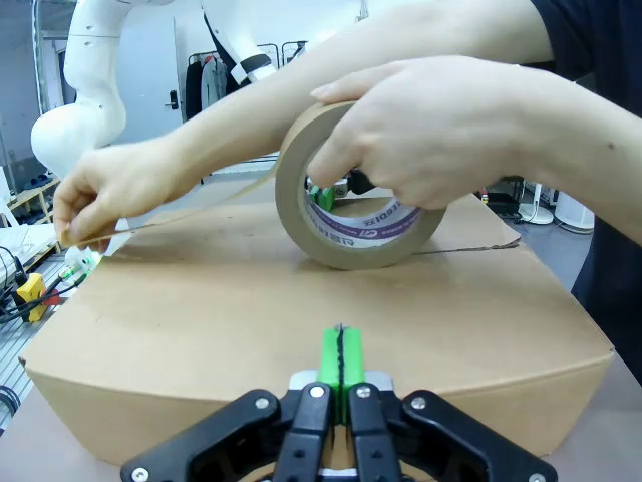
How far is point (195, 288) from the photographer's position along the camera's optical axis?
9.06 inches

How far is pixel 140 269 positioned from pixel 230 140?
4.71 inches

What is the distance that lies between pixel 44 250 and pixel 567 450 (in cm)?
112.7

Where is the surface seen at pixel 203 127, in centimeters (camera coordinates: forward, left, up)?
(26.0, 8.2, 9.4)

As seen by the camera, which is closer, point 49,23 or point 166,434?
point 166,434

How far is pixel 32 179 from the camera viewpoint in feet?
8.552

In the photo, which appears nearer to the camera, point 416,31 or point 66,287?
point 416,31

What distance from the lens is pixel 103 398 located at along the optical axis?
0.157 metres

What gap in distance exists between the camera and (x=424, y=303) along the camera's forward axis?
19.8 centimetres

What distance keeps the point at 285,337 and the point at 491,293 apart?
0.404 ft

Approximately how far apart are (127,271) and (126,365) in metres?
0.112

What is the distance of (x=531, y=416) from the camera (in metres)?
0.153

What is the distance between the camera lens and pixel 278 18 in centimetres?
324.8

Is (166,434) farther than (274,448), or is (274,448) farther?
(166,434)

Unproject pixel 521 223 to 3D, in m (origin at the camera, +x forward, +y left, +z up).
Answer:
(2.426, -1.580, 0.204)

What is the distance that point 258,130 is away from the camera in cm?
26.1

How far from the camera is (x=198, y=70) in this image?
10.562ft

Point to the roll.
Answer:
(356,231)
